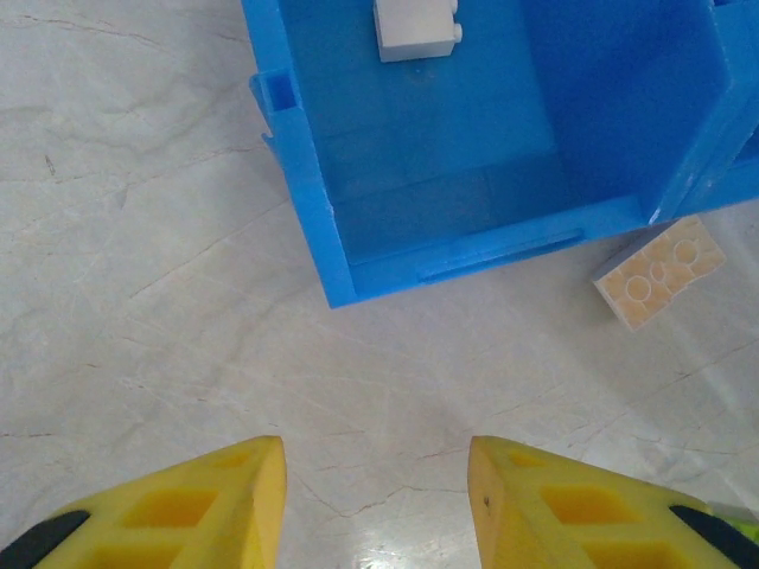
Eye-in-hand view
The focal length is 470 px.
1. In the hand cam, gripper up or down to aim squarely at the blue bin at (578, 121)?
up
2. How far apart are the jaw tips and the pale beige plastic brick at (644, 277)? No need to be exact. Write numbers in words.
twenty centimetres
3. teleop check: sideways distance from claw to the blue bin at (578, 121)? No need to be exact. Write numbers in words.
right ten centimetres
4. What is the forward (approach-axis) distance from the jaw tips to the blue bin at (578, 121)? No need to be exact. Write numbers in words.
seventeen centimetres
